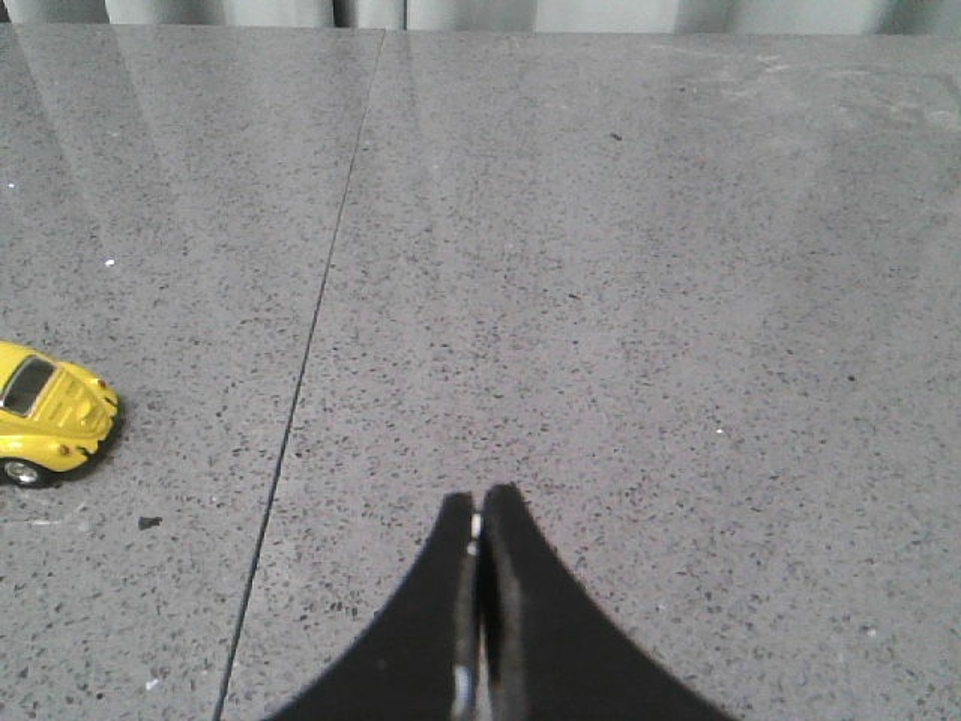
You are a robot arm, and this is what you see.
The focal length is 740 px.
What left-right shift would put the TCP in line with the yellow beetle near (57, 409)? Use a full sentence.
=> The sideways correction needed to align the end effector with the yellow beetle near (57, 409) is 155 mm left.
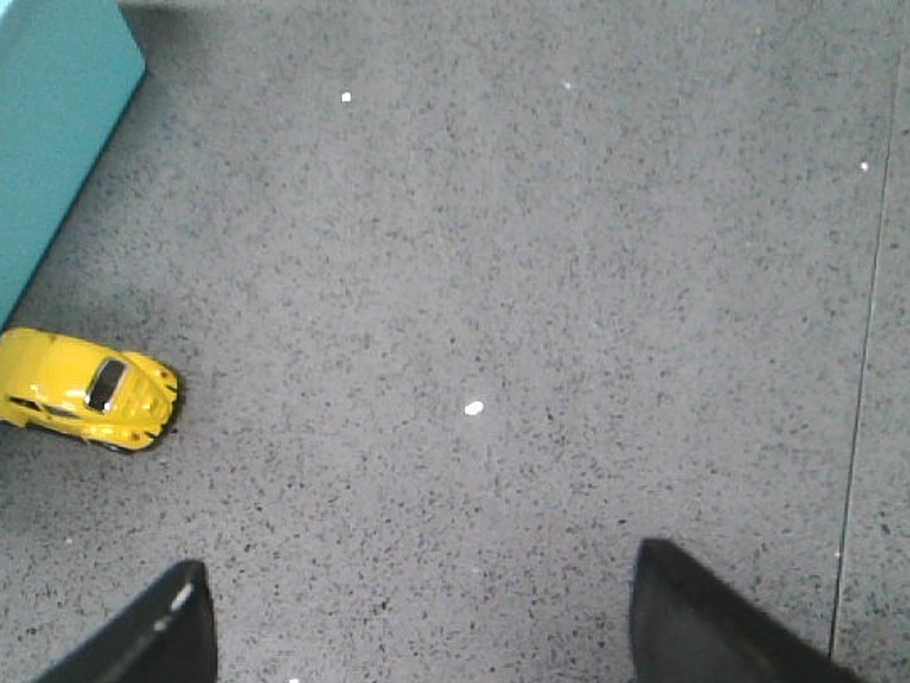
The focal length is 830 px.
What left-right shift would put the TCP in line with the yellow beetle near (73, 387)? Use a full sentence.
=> The sideways correction needed to align the end effector with the yellow beetle near (73, 387) is 161 mm left.
